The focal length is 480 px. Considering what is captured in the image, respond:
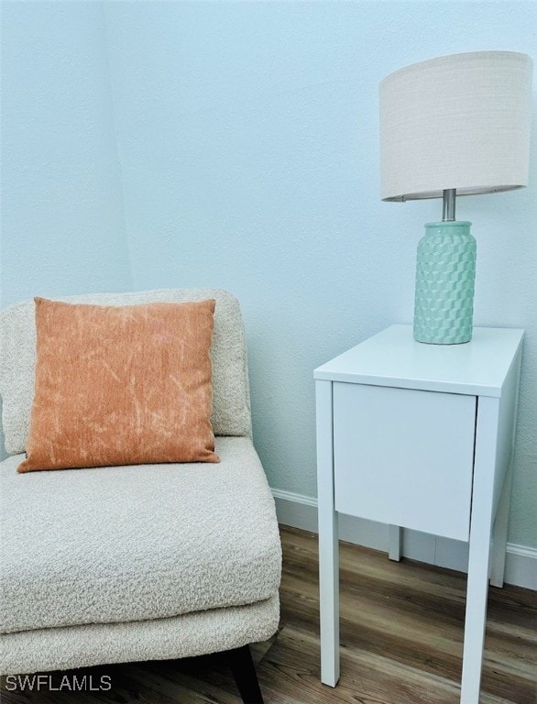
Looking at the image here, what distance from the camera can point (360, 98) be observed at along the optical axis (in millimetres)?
1190

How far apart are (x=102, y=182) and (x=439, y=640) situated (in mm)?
1594

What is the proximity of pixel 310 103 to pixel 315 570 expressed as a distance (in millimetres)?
1252

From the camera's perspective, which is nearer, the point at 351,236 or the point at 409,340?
the point at 409,340

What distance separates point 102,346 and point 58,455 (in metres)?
0.25

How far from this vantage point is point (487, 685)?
0.97 meters

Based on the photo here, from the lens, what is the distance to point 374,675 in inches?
39.8

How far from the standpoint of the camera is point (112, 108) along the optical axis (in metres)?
1.60

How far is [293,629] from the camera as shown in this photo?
3.76 ft

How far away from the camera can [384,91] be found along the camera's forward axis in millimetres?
908

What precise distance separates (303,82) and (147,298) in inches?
27.0

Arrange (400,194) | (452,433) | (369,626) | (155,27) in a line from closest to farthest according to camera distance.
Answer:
(452,433) < (400,194) < (369,626) < (155,27)

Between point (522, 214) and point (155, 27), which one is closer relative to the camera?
point (522, 214)

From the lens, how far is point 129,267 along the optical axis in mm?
1714

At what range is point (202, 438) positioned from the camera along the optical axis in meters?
1.05

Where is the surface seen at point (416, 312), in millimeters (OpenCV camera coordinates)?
(319, -86, 1045)

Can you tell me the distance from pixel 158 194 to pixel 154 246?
167mm

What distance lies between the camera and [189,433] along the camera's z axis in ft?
3.41

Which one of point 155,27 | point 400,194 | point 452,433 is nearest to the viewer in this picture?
point 452,433

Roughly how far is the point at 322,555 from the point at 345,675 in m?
0.29

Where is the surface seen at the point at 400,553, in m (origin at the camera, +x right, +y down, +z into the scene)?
(0.37, 0.57, 1.37)

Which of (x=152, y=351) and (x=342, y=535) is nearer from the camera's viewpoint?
(x=152, y=351)

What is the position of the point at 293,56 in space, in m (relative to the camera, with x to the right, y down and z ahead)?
(0.06, -0.76, 1.25)
